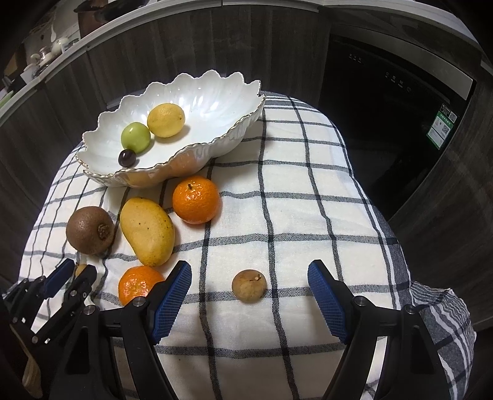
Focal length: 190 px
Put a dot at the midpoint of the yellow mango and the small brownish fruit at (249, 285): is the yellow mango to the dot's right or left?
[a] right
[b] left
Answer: b
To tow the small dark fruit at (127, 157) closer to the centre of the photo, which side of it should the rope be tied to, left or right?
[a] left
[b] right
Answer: b
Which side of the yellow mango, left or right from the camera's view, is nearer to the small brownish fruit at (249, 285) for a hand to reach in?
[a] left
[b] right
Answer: b
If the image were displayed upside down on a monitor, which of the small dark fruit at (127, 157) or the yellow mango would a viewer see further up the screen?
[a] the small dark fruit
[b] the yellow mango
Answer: b
